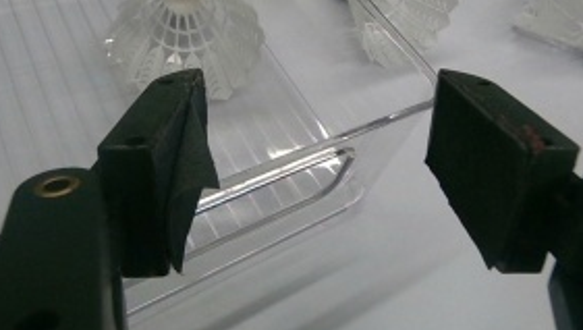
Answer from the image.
How much further from the camera does the tray shuttle at (183,30) appear to be than the spot at pixel (281,210)?
Answer:
about 3.4 cm
How much further from the camera does the spot at pixel (374,86) appear to be than the spot at pixel (81,221)?
Answer:
about 18.1 cm
How much further from the camera does the spot at pixel (486,295) appear to be than the spot at pixel (50,250)?
Answer:
about 13.3 cm
How much further from the camera does the spot at pixel (320,119) appear to be than the spot at pixel (571,243)?
Answer:
about 15.3 cm
what is distance between the spot at pixel (374,86) and the spot at pixel (50,250)
Answer:
about 21.1 cm
I need the actual distance from the spot at pixel (320,119) to the spot at pixel (486,295), not the on-screen one.
Answer:
about 11.1 cm
